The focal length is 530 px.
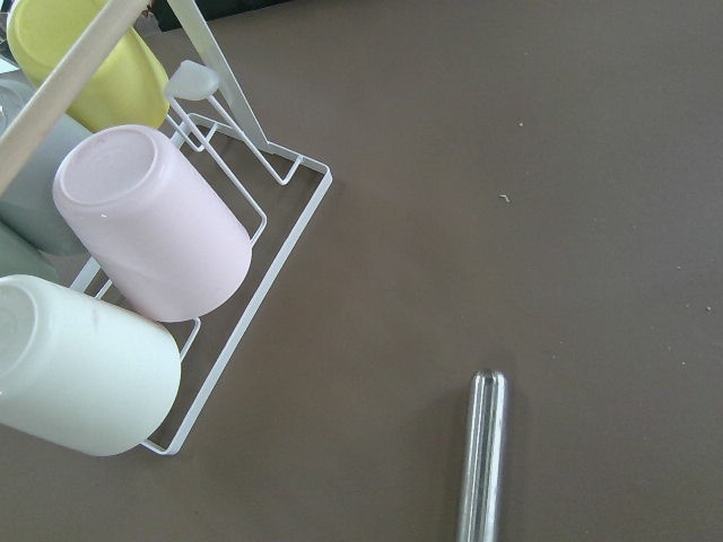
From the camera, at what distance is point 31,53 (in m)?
0.262

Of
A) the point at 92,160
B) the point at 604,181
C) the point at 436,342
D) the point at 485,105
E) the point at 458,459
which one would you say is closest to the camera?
the point at 92,160

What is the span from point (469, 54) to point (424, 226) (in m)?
0.156

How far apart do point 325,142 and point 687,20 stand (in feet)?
0.992

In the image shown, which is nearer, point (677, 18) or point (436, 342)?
point (436, 342)

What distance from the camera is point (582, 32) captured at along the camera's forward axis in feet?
1.381

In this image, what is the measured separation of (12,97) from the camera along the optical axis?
0.827 feet

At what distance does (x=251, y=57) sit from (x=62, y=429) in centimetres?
33.8

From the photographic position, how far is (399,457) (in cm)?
32.9

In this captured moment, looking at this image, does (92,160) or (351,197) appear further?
(351,197)

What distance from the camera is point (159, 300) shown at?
26.6 centimetres

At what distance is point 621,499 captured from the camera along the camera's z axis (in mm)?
308

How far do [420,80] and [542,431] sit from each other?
27.9 centimetres

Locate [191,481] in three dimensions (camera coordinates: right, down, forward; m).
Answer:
(-0.110, 0.134, 0.338)

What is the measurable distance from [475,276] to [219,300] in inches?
6.89

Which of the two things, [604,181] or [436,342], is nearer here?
[436,342]

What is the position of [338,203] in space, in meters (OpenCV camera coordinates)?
(-0.018, -0.053, 0.394)

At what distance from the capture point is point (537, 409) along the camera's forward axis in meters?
0.330

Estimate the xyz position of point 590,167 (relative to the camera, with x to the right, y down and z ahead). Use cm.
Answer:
(16.5, -7.7, 38.1)

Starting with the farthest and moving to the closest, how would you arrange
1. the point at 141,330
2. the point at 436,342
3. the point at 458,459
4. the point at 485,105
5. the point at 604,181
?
1. the point at 485,105
2. the point at 604,181
3. the point at 436,342
4. the point at 458,459
5. the point at 141,330

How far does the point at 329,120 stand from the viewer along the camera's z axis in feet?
1.376

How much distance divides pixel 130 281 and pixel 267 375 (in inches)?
5.10

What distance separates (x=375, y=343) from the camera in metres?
0.355
